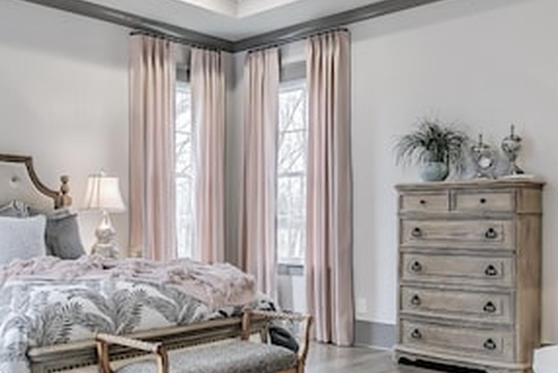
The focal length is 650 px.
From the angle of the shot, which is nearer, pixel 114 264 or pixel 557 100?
pixel 114 264

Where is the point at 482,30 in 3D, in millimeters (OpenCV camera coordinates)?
(1544, -1214, 5504)

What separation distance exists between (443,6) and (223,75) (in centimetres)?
230

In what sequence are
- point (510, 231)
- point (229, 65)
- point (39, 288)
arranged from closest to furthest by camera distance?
point (39, 288)
point (510, 231)
point (229, 65)

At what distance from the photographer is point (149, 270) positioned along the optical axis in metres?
3.69

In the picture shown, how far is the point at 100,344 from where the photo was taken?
9.35 feet

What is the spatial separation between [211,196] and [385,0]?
2.45m

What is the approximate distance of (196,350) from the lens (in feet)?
10.4

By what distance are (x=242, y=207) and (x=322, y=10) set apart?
6.90ft

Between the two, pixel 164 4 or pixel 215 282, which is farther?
pixel 164 4

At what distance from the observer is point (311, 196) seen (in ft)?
20.6

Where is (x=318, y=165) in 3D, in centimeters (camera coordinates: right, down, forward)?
(34, -20, 622)

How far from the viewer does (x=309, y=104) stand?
6.37 meters

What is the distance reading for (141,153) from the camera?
6034 millimetres

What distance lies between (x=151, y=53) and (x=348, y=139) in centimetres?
202

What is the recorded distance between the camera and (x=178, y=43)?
21.6 ft

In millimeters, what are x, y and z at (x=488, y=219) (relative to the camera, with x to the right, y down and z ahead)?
(1451, 243, 4975)

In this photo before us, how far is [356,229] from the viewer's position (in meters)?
6.12

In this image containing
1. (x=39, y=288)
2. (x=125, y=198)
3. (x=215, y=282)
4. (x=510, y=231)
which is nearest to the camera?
(x=39, y=288)

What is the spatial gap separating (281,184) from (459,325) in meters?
2.33

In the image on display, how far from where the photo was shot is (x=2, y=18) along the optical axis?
5.05 metres

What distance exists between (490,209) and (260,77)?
2.77 m

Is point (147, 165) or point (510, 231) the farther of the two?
point (147, 165)
